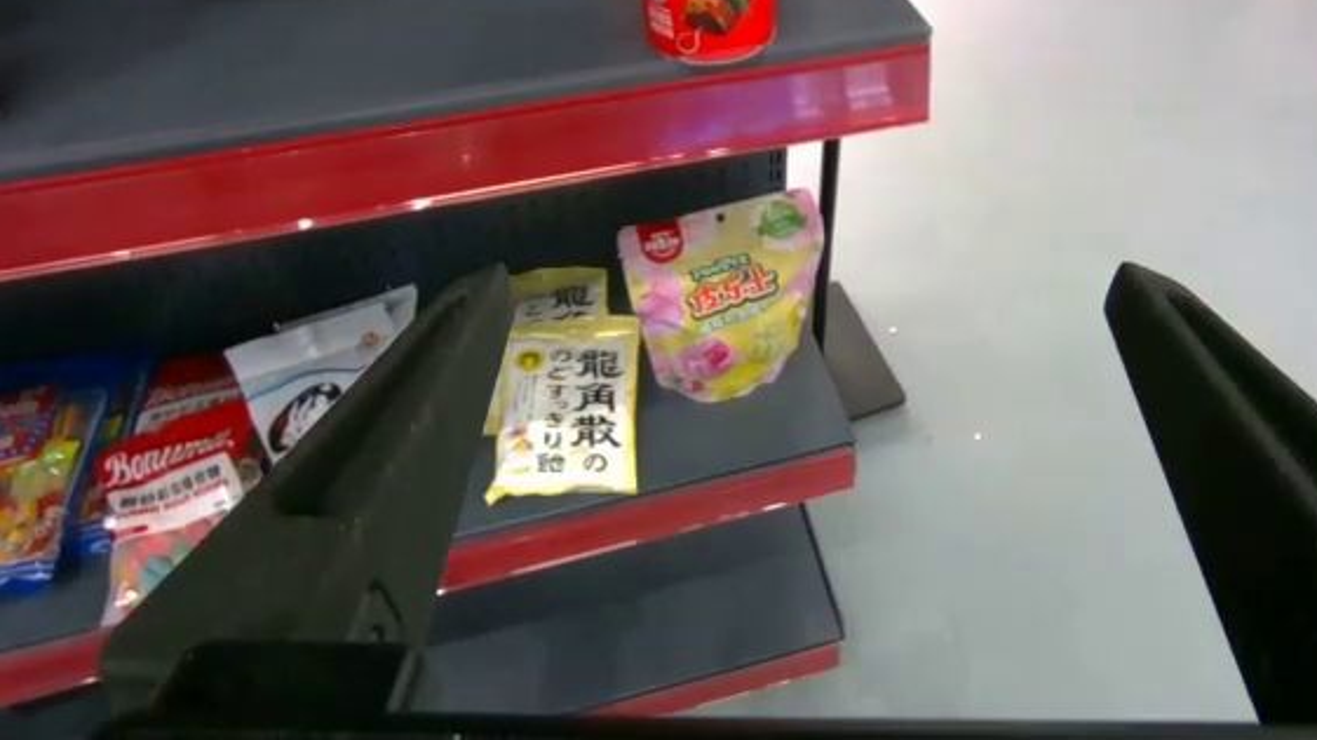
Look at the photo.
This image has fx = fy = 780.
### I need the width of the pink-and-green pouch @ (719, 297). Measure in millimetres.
157 mm

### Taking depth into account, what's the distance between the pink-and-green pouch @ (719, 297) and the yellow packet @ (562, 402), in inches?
7.3 in

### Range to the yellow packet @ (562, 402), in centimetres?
72.8 cm

